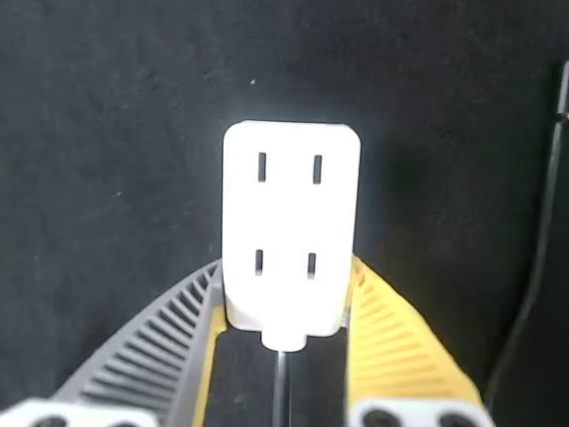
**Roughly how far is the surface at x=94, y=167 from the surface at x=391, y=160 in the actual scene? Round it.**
Close to 0.10 m.

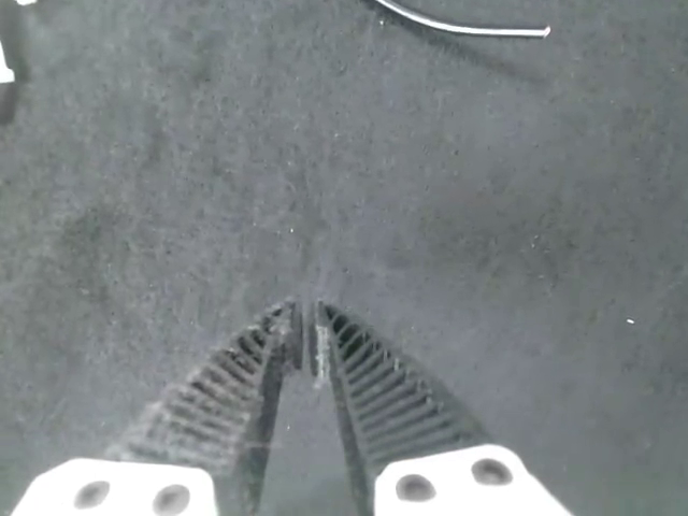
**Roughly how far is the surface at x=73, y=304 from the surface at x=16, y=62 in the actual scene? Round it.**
Close to 0.09 m.

